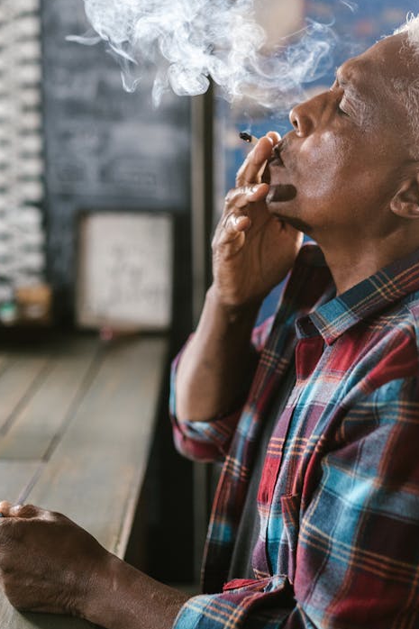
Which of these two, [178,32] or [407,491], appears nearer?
[407,491]

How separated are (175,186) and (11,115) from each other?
62 cm

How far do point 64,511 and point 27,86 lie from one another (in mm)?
1859

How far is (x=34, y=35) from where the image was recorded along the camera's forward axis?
298 cm

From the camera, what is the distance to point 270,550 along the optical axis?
126cm

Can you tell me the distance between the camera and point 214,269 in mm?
1687

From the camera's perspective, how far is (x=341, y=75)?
1.35 meters

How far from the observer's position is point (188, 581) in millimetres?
3331

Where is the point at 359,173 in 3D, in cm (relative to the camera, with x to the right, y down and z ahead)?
(23, -22, 131)

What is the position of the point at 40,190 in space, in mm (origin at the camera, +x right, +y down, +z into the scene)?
(-602, -444, 3099)

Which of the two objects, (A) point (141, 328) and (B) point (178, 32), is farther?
(A) point (141, 328)

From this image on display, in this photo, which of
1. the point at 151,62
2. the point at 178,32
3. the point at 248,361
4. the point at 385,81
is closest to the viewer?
the point at 385,81

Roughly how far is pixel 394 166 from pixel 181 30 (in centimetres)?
110

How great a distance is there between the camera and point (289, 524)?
120cm

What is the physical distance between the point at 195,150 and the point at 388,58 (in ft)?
5.84

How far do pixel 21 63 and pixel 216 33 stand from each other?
1.02 m

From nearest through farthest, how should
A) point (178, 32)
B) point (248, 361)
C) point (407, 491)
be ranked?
point (407, 491)
point (248, 361)
point (178, 32)

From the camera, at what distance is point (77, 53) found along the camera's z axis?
2998 millimetres

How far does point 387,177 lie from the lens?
1290 millimetres

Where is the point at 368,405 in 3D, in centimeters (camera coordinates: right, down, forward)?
(19, 11, 106)

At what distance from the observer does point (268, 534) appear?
50.0 inches

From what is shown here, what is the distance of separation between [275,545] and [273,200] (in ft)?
1.82

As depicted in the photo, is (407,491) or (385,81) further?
(385,81)
